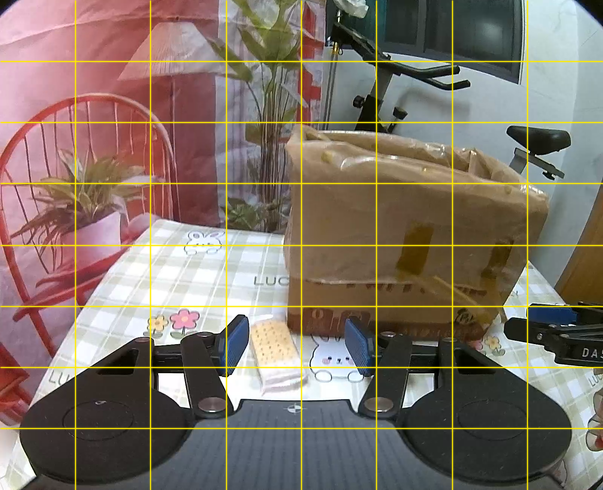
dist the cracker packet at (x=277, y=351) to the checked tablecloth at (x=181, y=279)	21.2 centimeters
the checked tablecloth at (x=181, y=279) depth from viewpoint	42.5 centimeters
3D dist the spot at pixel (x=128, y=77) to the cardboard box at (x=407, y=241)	53.7 centimeters
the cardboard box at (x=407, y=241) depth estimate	25.8 centimeters
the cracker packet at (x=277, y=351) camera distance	30.8 centimeters
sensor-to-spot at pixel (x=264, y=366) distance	29.1 centimeters
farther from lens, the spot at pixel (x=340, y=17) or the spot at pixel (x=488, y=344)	the spot at pixel (x=340, y=17)
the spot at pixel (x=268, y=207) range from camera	85.0 centimeters
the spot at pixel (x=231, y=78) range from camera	55.1 centimeters
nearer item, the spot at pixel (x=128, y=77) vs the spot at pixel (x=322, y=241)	the spot at pixel (x=322, y=241)
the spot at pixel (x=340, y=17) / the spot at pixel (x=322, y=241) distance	149.1 centimeters
